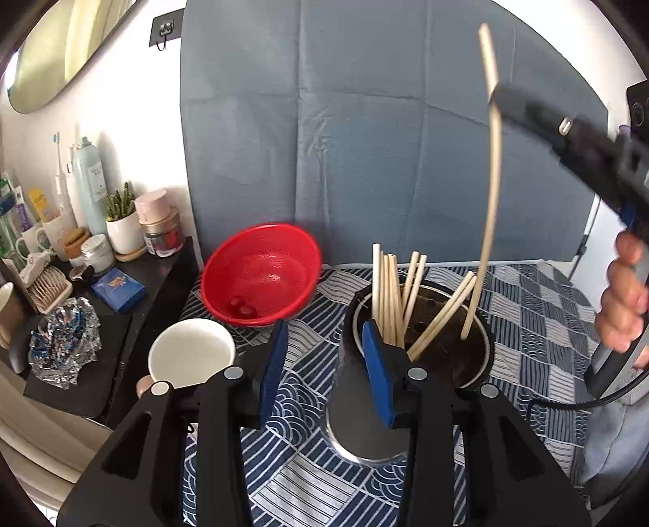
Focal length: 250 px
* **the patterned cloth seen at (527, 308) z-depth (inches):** 15.5
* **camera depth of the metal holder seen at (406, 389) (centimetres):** 6.9
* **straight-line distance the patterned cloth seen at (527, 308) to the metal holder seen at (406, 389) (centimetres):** 52.6
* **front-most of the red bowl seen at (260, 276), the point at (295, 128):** point at (295, 128)
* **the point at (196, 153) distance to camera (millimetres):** 326
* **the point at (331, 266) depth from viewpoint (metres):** 0.472
